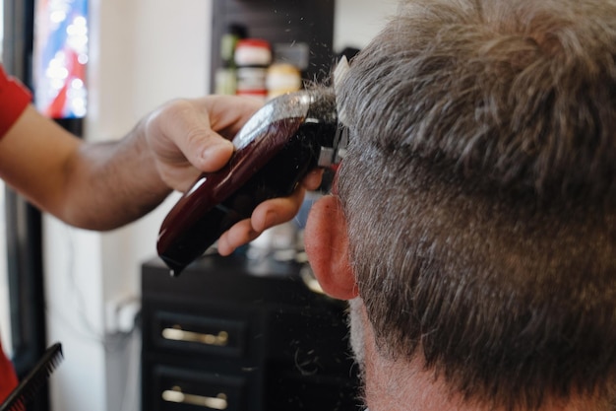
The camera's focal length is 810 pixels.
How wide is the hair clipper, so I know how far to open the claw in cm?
roughly 5 centimeters
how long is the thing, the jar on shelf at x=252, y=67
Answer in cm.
roughly 8 centimeters
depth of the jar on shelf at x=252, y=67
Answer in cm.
roughly 118 centimeters
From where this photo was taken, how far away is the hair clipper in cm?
roughly 53 centimeters
